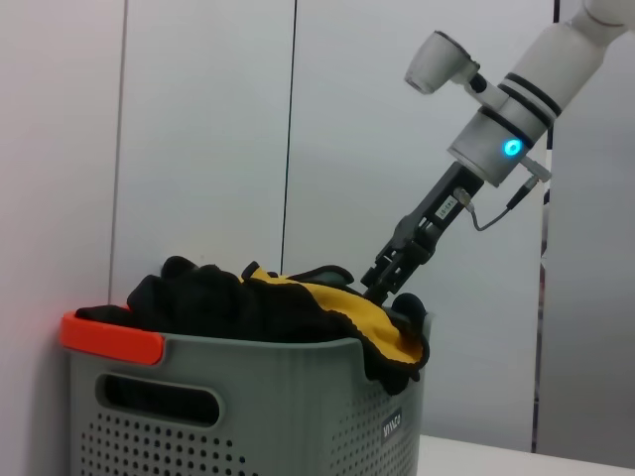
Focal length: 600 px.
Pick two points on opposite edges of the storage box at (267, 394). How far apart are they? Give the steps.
Real size ≈ 33.4 cm
Edges: (69, 394), (422, 394)
Size in the image = 422 − 69 = 353 px
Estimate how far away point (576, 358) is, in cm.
114.7
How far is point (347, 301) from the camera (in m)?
0.537
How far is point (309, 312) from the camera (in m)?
0.480
